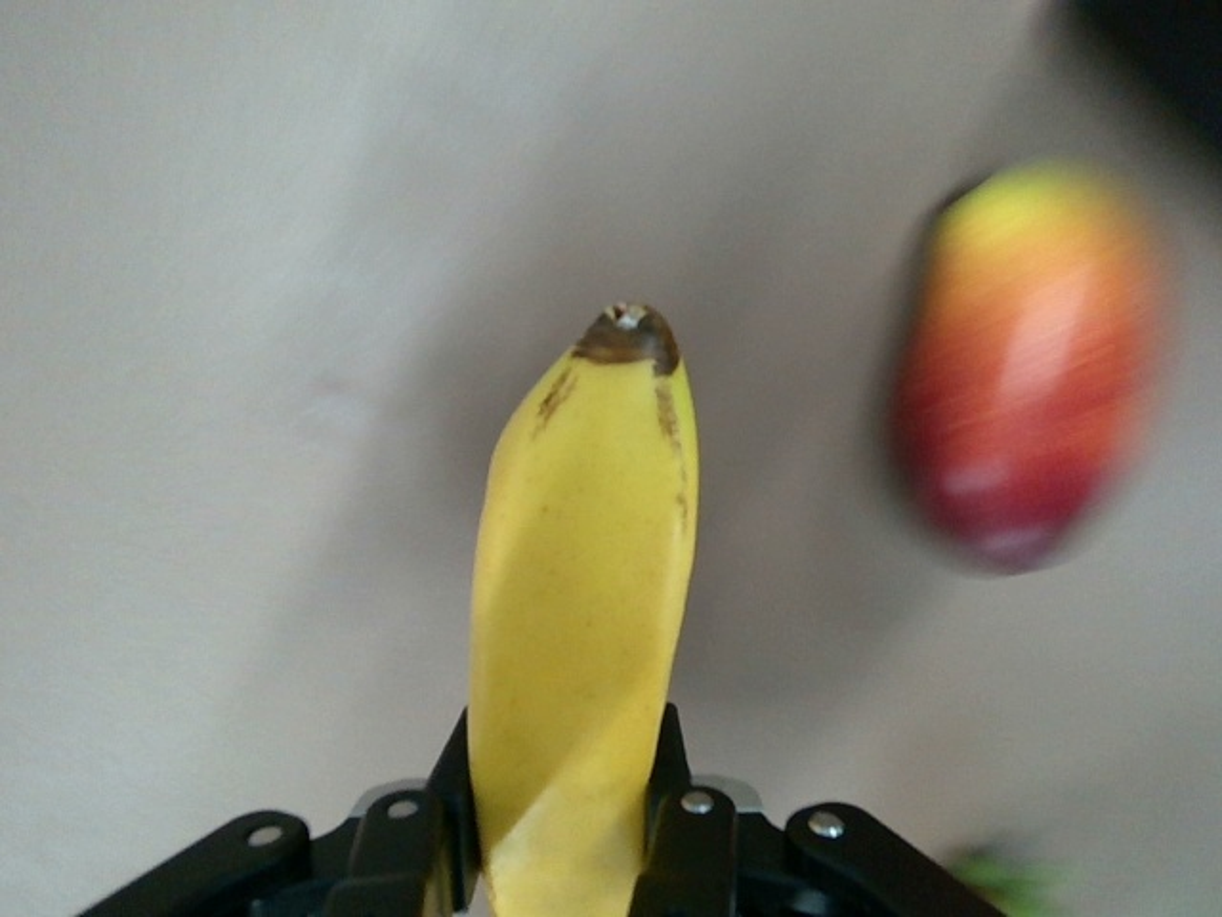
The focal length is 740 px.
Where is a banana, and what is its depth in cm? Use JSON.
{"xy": [587, 524], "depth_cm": 12.1}
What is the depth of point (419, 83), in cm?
20.0
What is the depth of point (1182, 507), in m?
0.292
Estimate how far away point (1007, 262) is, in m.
0.202
